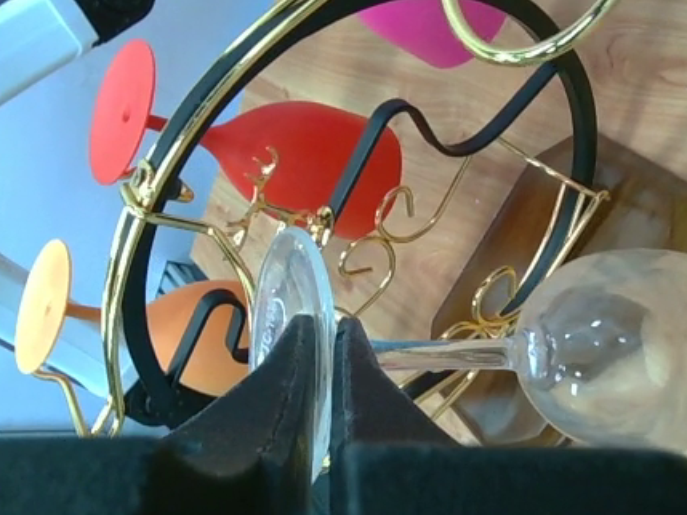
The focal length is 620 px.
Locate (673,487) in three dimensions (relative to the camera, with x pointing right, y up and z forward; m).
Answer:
(0.018, -0.012, 0.033)

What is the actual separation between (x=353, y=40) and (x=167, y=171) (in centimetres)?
47.1

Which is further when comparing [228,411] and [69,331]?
[69,331]

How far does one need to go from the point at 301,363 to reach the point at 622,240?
12.47 inches

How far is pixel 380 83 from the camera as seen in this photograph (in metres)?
0.601

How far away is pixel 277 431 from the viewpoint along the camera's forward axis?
0.081m

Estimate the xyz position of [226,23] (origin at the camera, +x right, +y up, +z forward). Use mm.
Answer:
(-158, 317, 840)

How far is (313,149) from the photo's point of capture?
366 mm

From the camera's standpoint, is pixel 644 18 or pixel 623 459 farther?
pixel 644 18

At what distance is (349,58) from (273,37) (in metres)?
0.447

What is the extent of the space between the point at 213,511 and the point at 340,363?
0.214 feet

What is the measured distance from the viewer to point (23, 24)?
1.514 feet

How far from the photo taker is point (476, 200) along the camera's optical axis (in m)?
0.485

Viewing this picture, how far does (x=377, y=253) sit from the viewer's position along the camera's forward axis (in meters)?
0.566

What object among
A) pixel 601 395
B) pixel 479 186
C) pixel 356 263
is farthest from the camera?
pixel 356 263

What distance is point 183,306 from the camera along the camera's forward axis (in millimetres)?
382

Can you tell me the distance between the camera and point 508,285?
0.427 m

